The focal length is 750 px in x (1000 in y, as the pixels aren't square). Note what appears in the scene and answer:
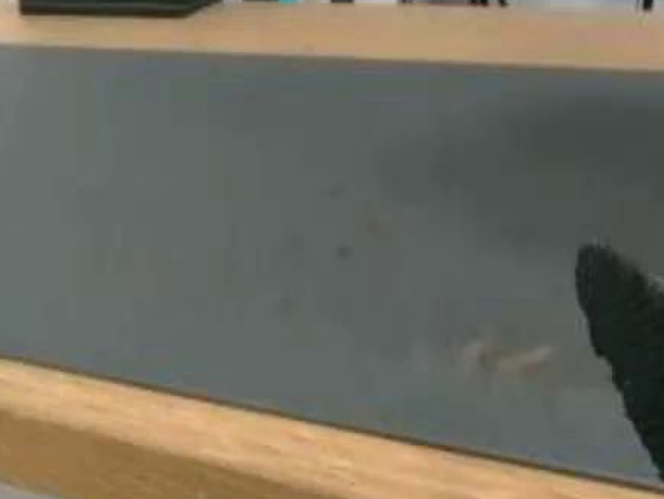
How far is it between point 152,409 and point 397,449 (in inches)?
3.00

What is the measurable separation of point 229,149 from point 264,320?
157mm

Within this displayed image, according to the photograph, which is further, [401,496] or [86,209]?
[86,209]

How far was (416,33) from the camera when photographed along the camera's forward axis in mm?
673

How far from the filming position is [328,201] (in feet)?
1.167

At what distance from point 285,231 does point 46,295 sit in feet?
0.346

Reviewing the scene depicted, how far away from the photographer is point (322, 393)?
237 mm

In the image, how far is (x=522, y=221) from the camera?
1.108 feet

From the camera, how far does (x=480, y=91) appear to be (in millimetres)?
508

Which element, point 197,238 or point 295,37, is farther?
point 295,37

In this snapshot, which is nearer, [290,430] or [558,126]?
[290,430]

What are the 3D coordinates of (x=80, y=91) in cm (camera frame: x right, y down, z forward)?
(-18.1, -8.6, 51.7)

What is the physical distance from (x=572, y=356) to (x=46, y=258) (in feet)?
0.673

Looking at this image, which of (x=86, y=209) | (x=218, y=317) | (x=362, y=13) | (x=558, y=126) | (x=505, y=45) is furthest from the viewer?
(x=362, y=13)

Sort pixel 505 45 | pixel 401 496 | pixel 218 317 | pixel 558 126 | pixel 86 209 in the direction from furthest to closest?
1. pixel 505 45
2. pixel 558 126
3. pixel 86 209
4. pixel 218 317
5. pixel 401 496

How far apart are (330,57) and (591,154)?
0.774ft

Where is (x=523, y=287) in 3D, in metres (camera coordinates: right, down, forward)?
(0.069, 0.011, 0.292)

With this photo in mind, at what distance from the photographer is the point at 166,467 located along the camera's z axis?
0.222 m

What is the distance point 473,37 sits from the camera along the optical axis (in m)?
0.657

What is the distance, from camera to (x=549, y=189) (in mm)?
367

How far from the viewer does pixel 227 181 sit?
373 mm

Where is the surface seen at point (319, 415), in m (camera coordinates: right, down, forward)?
(-0.005, 0.038, 0.229)

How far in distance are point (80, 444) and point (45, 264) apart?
0.303ft
